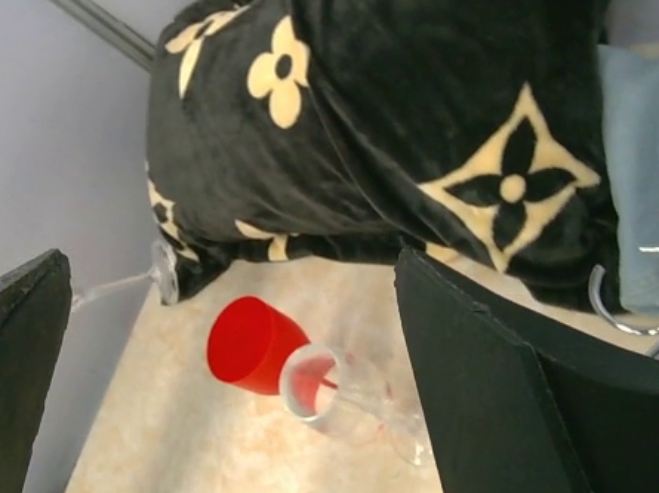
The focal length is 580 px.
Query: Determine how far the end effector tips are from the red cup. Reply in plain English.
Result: Around 39.6 cm, I'd say.
